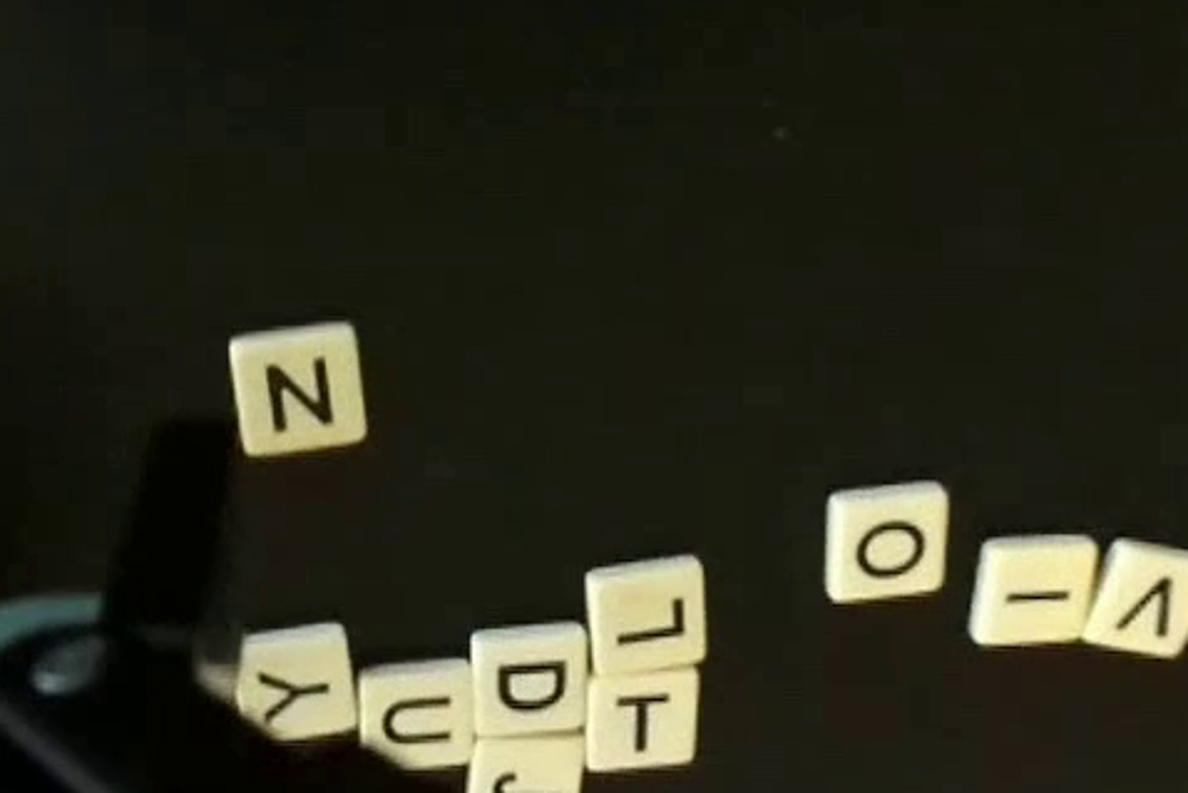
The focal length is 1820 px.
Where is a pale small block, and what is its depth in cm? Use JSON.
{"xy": [301, 361], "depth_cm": 27.6}
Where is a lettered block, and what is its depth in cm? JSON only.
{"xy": [644, 597], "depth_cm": 29.7}
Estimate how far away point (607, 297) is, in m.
0.278
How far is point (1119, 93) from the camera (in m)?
0.274
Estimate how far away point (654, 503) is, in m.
0.292
